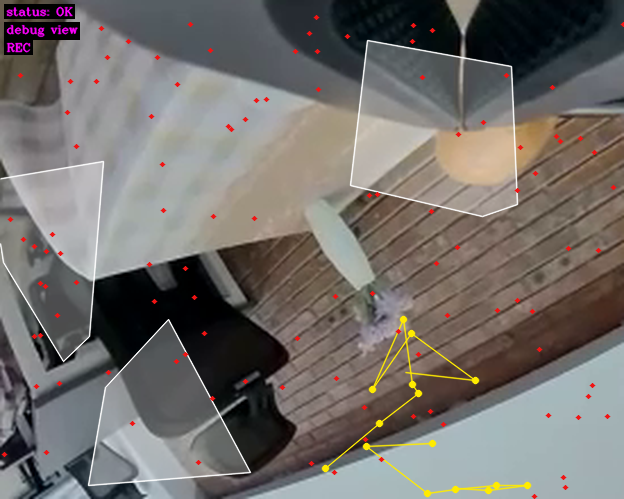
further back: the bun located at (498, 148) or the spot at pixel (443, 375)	The spot at pixel (443, 375)
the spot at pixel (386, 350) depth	1.101 meters
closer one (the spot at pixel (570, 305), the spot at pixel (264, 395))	The spot at pixel (570, 305)
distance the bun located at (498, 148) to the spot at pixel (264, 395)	0.955 meters
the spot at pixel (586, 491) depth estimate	0.636 meters
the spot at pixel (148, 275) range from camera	1.065 meters
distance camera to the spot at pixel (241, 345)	1.085 meters
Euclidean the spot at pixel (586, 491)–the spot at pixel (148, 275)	1.475 meters
